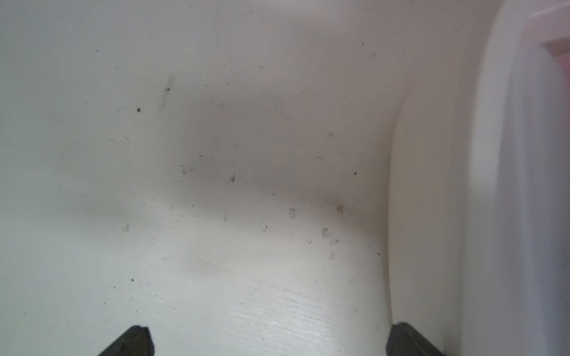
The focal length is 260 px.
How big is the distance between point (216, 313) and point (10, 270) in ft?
0.349

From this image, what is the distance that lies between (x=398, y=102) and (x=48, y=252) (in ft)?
0.654

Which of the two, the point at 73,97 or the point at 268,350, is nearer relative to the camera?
the point at 73,97

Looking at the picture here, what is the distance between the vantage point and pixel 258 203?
14.0 centimetres

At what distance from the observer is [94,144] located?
126mm

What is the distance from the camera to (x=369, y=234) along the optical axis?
0.496 ft

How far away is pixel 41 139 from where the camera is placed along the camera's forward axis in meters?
0.122

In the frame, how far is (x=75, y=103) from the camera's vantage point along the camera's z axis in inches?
4.88

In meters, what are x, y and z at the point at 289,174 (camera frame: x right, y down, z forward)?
(0.002, -0.001, 0.142)

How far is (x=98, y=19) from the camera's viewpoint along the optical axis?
0.123 metres

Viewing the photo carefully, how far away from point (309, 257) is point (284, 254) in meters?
0.015

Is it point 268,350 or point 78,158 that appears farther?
point 268,350

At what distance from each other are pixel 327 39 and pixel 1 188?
0.586ft

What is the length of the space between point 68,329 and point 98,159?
87 millimetres

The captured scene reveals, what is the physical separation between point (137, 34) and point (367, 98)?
12.1 cm

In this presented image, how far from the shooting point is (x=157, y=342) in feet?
0.450

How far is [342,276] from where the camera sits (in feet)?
0.495

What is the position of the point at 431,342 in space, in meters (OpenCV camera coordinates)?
(0.047, 0.049, 0.083)

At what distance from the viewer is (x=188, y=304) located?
0.454 feet

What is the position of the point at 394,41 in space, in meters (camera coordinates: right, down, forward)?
(0.058, -0.068, 0.145)
